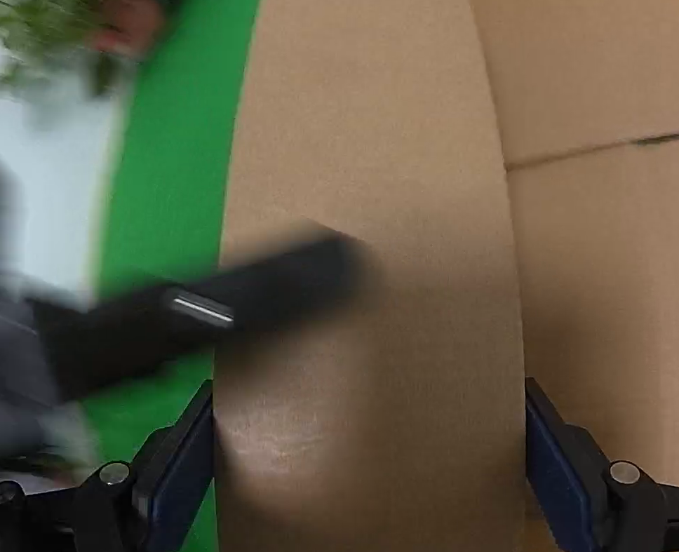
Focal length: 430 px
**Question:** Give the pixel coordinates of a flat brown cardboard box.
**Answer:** (x=369, y=236)

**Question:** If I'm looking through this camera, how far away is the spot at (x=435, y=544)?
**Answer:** It's about 9.5 cm away.

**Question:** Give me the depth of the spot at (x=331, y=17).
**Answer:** Roughly 12.7 cm.

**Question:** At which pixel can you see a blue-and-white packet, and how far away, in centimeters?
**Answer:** I can't tell, because I don't see any blue-and-white packet.

